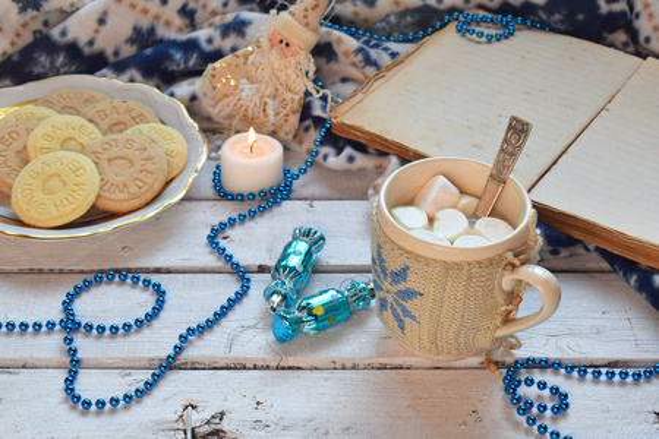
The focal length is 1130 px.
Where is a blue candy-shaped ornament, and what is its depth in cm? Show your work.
Pixel: (321, 310)
Opposite edges: (273, 331), (372, 289)
Size in pixels = sqrt((372 - 273)**2 + (331 - 289)**2) = 108 px
Physical size ~ 6.2 cm
Distance = focal length * physical size / size in pixels = 1130 * 6.2 / 108 = 64.9 cm
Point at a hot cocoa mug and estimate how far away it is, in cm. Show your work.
Pixel: (456, 277)
Opposite edges: (412, 163), (488, 350)
Size in pixels = sqrt((488 - 412)**2 + (350 - 163)**2) = 202 px
Physical size ~ 10.7 cm
Distance = focal length * physical size / size in pixels = 1130 * 10.7 / 202 = 59.9 cm
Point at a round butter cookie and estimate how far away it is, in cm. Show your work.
Pixel: (54, 189)
Opposite edges: (13, 209), (95, 169)
Size in pixels = sqrt((95 - 13)**2 + (209 - 169)**2) = 91 px
Physical size ~ 5.6 cm
Distance = focal length * physical size / size in pixels = 1130 * 5.6 / 91 = 69.5 cm
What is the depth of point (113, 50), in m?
0.839
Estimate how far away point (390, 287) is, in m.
0.612
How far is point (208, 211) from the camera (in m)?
0.744
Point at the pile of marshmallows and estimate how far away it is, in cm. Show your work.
Pixel: (448, 217)
Opposite edges: (393, 208), (508, 234)
Size in pixels = sqrt((508 - 393)**2 + (234 - 208)**2) = 118 px
Physical size ~ 6.4 cm
Distance = focal length * physical size / size in pixels = 1130 * 6.4 / 118 = 61.3 cm
